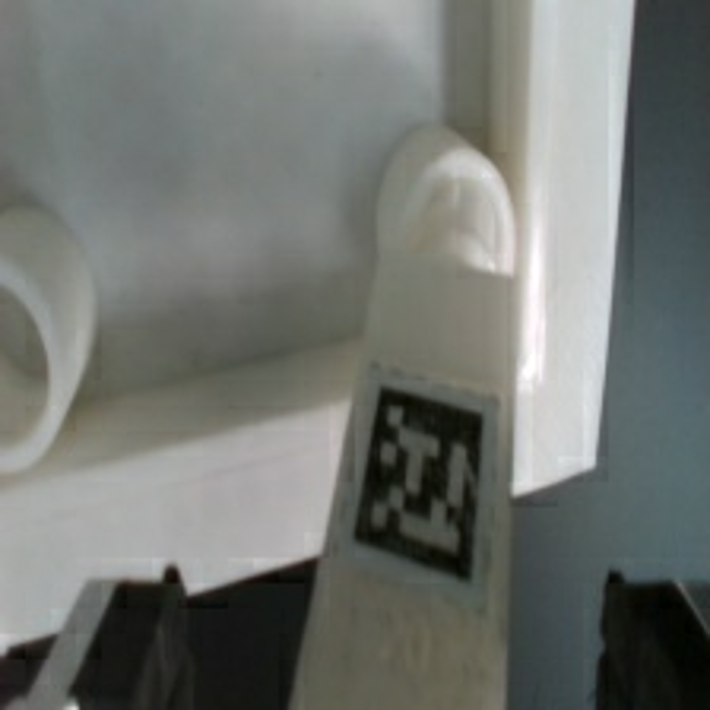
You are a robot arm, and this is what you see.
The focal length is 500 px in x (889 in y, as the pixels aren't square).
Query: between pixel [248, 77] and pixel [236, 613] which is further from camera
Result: pixel [236, 613]
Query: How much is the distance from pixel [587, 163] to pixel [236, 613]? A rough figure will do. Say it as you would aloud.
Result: one hundred thirty-nine millimetres
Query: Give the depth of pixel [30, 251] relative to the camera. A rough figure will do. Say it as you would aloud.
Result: one hundred twenty-five millimetres
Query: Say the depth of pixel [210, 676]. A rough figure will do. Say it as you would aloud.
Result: one hundred eighty-two millimetres
